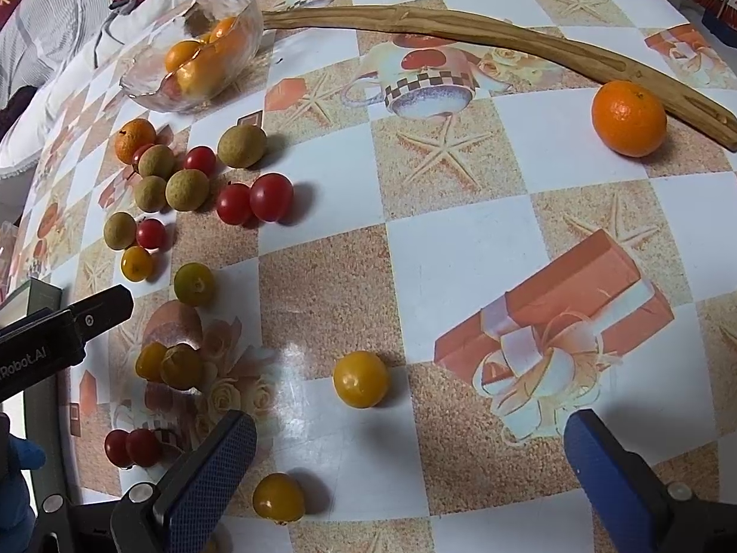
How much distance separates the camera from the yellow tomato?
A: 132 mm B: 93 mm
A
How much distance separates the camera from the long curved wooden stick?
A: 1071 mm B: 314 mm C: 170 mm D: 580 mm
C
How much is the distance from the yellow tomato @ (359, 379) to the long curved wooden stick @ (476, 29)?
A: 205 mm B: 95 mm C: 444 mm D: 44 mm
A
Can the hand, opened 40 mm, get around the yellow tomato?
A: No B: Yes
B
